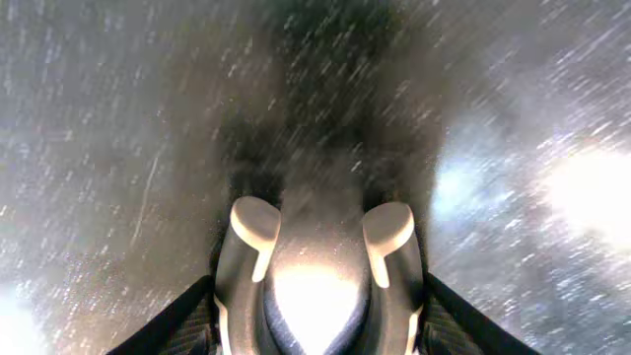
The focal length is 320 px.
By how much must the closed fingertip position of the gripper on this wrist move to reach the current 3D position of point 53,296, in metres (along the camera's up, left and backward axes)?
(0.000, 0.079, -0.001)

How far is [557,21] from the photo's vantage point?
6.8 cm

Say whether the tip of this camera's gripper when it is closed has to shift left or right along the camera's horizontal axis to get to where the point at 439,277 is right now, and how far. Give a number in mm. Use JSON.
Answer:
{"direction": "right", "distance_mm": 39}

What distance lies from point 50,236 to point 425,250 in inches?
4.17

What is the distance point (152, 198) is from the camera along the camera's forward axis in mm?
84

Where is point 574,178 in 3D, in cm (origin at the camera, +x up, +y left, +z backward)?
(0.0, -6.9, -8.2)

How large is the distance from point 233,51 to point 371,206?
5.1 cm

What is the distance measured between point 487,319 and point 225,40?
8.2 centimetres

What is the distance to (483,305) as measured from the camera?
99 mm

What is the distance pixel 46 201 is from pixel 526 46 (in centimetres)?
12.4

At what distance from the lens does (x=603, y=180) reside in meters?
0.083

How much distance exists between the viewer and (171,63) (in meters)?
0.071

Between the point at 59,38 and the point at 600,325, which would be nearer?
the point at 59,38

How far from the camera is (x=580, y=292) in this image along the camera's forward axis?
97mm

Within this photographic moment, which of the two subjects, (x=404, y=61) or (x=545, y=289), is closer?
(x=404, y=61)

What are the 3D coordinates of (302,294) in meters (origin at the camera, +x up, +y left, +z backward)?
(-0.035, 0.002, -0.095)

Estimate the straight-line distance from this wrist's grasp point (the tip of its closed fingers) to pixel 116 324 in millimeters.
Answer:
63

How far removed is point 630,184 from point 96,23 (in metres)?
0.135

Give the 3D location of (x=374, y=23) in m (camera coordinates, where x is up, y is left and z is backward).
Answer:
(0.033, -0.014, -0.068)

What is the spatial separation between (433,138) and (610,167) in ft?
0.156

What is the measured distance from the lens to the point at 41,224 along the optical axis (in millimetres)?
87

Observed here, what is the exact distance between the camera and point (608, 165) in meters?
0.081

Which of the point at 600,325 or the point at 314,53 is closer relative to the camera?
the point at 314,53

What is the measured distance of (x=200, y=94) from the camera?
7.4 cm
